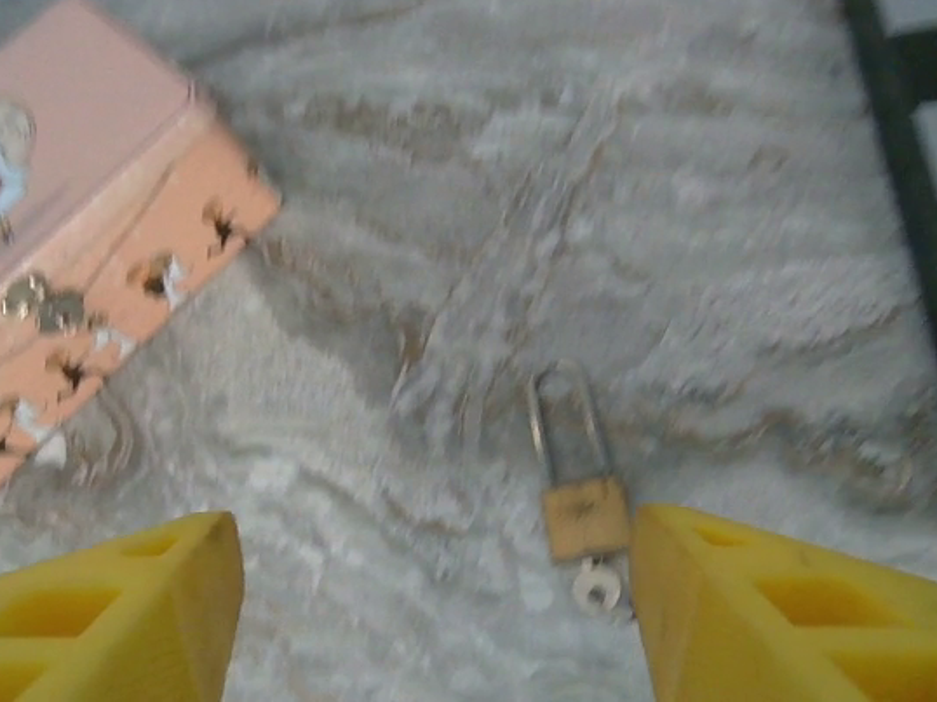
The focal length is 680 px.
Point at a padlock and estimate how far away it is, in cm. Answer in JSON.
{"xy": [584, 511], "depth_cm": 24.0}
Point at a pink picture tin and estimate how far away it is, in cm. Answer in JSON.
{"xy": [72, 189], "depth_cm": 30.8}
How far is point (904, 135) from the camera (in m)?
0.247
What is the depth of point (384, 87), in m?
0.403
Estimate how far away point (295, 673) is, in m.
0.257
